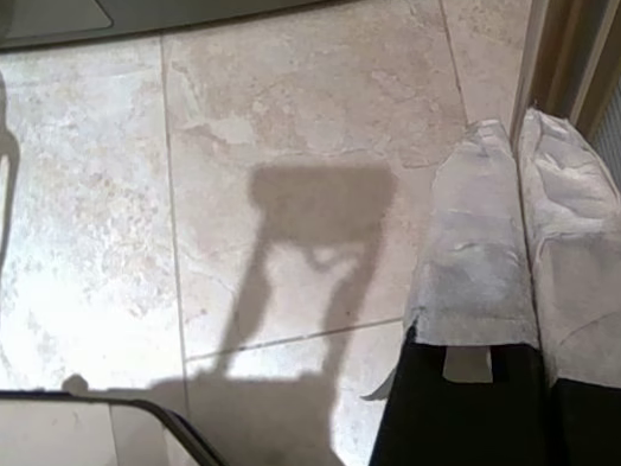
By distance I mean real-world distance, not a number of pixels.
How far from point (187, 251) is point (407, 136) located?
0.880ft

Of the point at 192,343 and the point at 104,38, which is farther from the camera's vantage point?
the point at 104,38

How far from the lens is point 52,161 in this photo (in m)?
0.922

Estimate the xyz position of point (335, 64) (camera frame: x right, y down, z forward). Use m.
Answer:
(0.030, -0.198, 0.900)

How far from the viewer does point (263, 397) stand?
80.4cm

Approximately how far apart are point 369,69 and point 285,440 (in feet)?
1.367

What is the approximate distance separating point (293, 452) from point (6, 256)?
37.7 cm

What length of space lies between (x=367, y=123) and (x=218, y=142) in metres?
0.169

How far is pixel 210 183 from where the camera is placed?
883mm

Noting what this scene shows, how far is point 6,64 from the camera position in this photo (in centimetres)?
96.7

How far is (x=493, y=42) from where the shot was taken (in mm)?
876

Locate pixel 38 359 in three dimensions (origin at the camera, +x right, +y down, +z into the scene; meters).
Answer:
(-0.272, 0.127, 0.856)

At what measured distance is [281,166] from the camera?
2.868 ft

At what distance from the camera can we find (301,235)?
847 mm

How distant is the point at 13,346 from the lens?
0.864 m

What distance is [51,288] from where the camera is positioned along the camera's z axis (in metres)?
0.877

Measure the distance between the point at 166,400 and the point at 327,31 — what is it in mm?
446

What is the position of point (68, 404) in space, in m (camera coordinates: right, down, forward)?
(-0.162, 0.115, 0.571)

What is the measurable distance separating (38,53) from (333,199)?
0.403 meters
